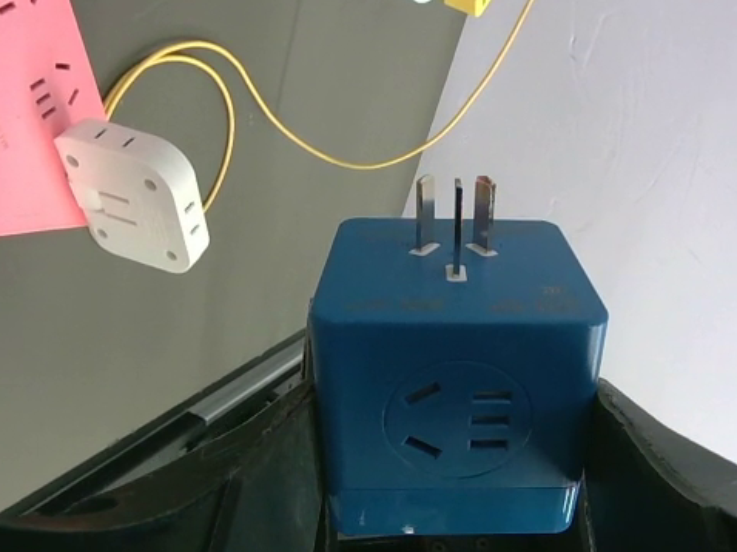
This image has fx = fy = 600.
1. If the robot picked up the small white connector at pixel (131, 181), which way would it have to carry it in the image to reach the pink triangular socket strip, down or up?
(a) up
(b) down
(a) up
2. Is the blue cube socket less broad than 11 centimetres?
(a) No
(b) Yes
(b) Yes
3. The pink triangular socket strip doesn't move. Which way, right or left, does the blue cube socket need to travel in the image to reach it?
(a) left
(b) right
(a) left
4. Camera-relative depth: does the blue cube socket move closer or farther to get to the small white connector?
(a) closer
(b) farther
(b) farther
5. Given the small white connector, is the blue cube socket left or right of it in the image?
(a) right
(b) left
(a) right
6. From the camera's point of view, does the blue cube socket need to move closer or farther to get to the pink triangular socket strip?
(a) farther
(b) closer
(a) farther
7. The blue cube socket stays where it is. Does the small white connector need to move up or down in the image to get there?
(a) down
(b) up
(a) down
